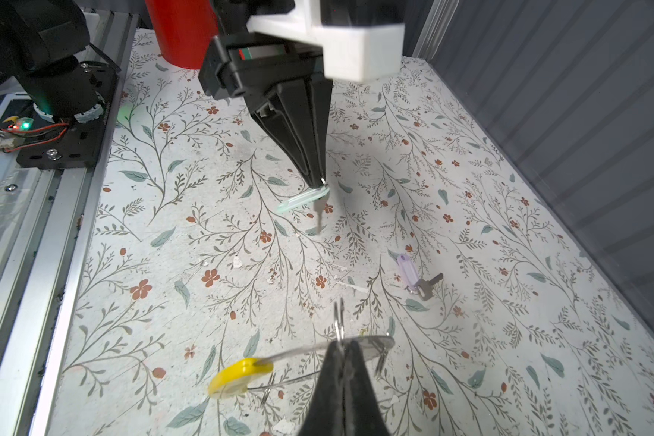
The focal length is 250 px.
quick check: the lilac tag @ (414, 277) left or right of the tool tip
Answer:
right
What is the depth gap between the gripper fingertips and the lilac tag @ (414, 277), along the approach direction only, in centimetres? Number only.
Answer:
20.0
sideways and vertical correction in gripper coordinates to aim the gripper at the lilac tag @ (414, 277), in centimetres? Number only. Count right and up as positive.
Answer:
[9.6, -13.5]
